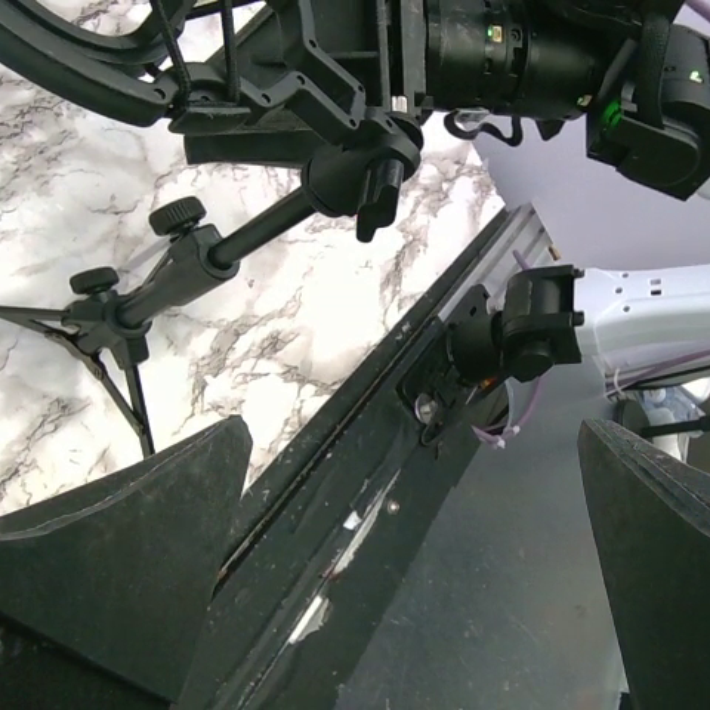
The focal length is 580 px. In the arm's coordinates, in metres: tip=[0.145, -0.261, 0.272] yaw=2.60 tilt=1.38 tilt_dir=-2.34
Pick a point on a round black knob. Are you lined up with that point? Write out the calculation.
Round black knob: pixel (90, 281)
Where the gripper would land, going straight down: (65, 522)
Offset right in the picture ≈ -0.033 m (measured parallel to the ground, though from here the point appears right of the landing spot)
Offset up in the picture ≈ 0.109 m
Picture right, in the arm's axes = (cos(yaw), sin(yaw)) = (cos(2.60), sin(2.60)) = (-0.857, 0.516)
Picture up, in the arm's axes = (-sin(yaw), cos(yaw)) = (-0.516, -0.857)
Move = offset right × picture right + offset up × picture up = -0.033 × (-0.857, 0.516) + 0.109 × (-0.516, -0.857) = (-0.028, -0.110) m
New position = tip + move = (0.145, -0.261) + (-0.028, -0.110) = (0.117, -0.371) m
Length of the move = √((-0.028)² + (-0.110)²) = 0.114 m
Lined up (within 0.02 m)? 0.114 ≥ 0.02, so no
